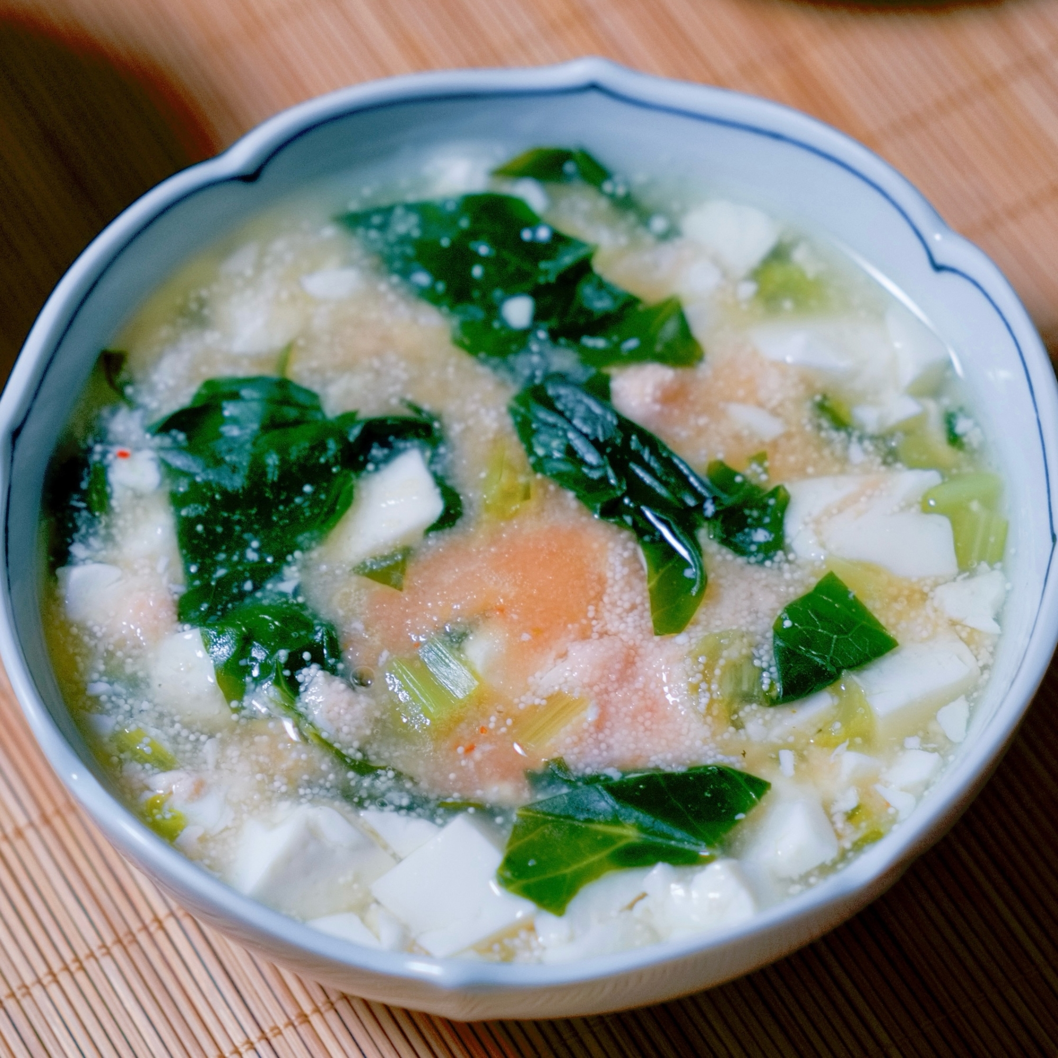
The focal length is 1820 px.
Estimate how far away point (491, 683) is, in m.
0.27
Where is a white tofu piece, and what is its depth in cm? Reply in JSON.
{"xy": [872, 522], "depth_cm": 27.3}
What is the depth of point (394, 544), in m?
0.27
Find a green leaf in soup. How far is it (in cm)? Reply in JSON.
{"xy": [518, 281], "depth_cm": 29.0}
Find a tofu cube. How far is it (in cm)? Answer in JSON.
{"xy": [452, 892], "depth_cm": 24.9}
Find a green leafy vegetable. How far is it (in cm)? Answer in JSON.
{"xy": [264, 526], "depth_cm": 27.4}
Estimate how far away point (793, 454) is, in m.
0.28
